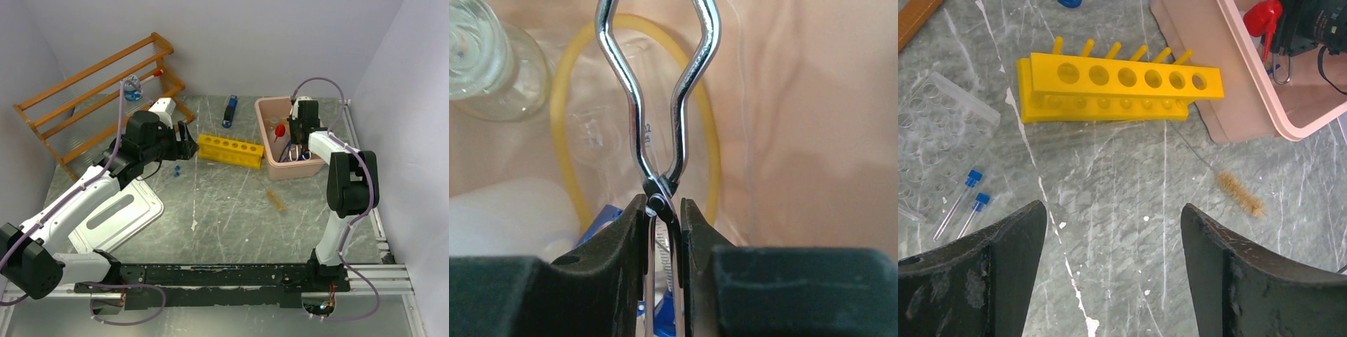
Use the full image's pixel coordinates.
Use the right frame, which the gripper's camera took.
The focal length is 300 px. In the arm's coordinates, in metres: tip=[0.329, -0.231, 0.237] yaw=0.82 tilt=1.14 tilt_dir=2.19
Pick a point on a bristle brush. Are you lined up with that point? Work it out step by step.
Bristle brush: at (1240, 194)
Going straight down, the gripper lands at: (1042, 221)
Offset right in the picture ≈ 0.301 m
Offset up in the picture ≈ 0.051 m
Picture right, in the arm's axes = (cos(yaw), sin(yaw)) = (cos(0.82), sin(0.82)) = (0.682, 0.731)
Picture up, in the arm's axes = (-sin(yaw), cos(yaw)) = (-0.731, 0.682)
Move = offset right · picture right + offset up · picture up = 0.301 · (0.682, 0.731) + 0.051 · (-0.731, 0.682) = (0.168, 0.255) m
Target = tip + move = (0.329, -0.231) + (0.168, 0.255) = (0.497, 0.024) m
Length of the move = √(0.168² + 0.255²) = 0.305 m
Lined up (within 0.02 m)? 0.305 ≥ 0.02, so no
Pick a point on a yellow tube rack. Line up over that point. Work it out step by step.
Yellow tube rack: at (1123, 84)
Going straight down, the gripper lands at: (1042, 221)
Offset right in the picture ≈ 0.066 m
Offset up in the picture ≈ 0.149 m
Picture right, in the arm's axes = (cos(yaw), sin(yaw)) = (cos(0.82), sin(0.82)) = (0.682, 0.731)
Picture up, in the arm's axes = (-sin(yaw), cos(yaw)) = (-0.731, 0.682)
Move = offset right · picture right + offset up · picture up = 0.066 · (0.682, 0.731) + 0.149 · (-0.731, 0.682) = (-0.064, 0.150) m
Target = tip + move = (0.329, -0.231) + (-0.064, 0.150) = (0.265, -0.081) m
Length of the move = √((-0.064)² + 0.150²) = 0.163 m
Lined up already (within 0.02 m)? 0.163 ≥ 0.02, so no
